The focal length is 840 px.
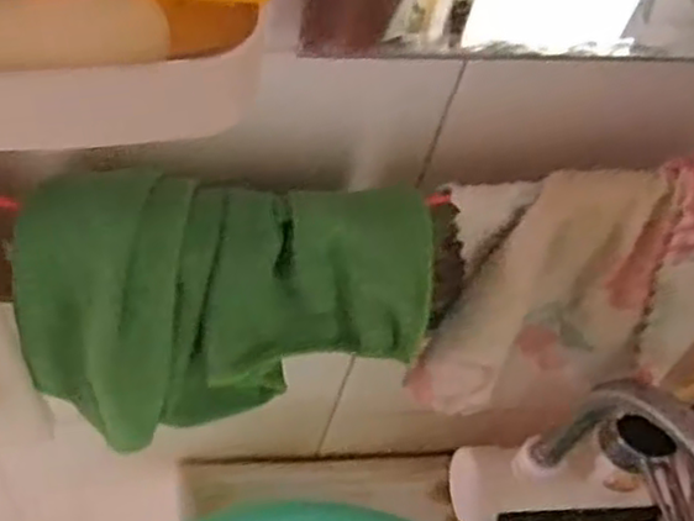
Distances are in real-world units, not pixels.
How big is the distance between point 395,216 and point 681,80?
133 mm

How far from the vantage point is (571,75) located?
36.9cm

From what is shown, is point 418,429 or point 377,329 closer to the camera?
point 377,329

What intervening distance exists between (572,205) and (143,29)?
8.25 inches

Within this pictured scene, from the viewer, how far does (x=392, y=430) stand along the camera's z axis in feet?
2.154

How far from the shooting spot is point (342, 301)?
0.385 m

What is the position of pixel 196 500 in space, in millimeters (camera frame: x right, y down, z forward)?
(-119, 191, 649)

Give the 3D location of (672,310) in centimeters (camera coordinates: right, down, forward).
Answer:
(15.3, 2.5, 43.3)

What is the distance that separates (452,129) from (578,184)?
2.34 inches

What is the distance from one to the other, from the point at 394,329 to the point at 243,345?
2.71 inches

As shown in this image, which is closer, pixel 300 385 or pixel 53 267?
pixel 53 267

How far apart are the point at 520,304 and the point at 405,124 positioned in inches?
3.80

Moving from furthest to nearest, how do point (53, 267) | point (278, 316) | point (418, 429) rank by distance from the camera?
point (418, 429) → point (278, 316) → point (53, 267)

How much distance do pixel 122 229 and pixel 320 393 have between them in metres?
0.358

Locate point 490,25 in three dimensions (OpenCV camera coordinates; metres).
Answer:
(0.298, -0.502, 1.907)

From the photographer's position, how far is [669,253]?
1.324ft

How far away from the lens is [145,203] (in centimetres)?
33.4

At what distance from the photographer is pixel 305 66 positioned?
343 mm

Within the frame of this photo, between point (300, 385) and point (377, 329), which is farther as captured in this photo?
point (300, 385)

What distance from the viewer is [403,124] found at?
1.281 ft

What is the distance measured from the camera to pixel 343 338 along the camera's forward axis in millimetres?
396

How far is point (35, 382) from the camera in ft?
1.262

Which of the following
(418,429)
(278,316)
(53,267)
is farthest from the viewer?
(418,429)
